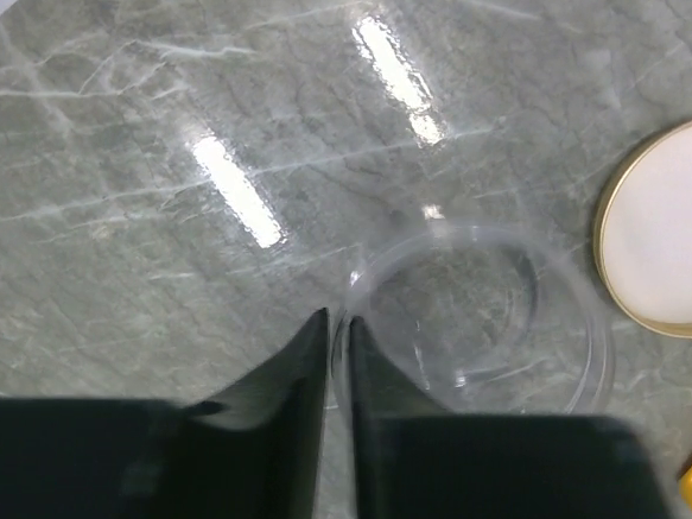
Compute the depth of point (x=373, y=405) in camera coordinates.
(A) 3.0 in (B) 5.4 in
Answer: A
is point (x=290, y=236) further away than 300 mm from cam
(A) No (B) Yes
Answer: A
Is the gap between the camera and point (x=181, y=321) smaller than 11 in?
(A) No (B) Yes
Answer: B
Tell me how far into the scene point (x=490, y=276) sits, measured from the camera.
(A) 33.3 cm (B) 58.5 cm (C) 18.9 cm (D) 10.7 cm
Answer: C
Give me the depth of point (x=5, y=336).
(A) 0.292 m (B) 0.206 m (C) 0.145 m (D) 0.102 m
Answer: B
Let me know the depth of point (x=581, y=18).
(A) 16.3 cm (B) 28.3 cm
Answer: A
